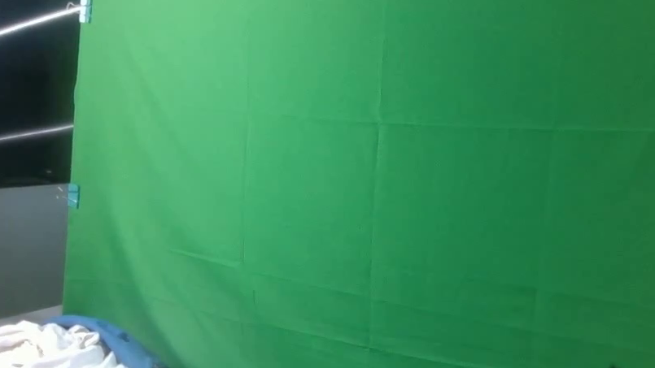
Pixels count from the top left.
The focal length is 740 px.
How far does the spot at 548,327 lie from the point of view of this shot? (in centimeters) 64.7 centimeters
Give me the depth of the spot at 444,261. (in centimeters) 68.8 centimeters
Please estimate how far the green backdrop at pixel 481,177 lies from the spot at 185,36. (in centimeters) 35.7 centimeters
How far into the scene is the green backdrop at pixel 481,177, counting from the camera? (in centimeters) 66.9 centimeters
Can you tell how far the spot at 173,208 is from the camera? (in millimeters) 827 millimeters
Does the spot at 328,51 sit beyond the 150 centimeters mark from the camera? nope
